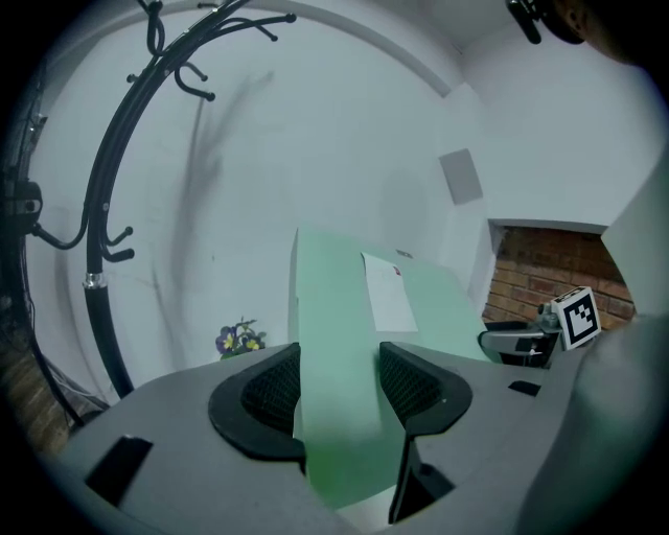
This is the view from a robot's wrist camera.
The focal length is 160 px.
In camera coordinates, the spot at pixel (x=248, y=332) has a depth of 29 centimetres.
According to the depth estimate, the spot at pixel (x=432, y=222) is 59 centimetres from the camera.
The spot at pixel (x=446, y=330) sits 14 centimetres from the camera.
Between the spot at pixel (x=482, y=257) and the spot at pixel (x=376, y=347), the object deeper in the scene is the spot at pixel (x=482, y=257).
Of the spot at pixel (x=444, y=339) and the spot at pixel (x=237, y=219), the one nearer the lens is the spot at pixel (x=444, y=339).
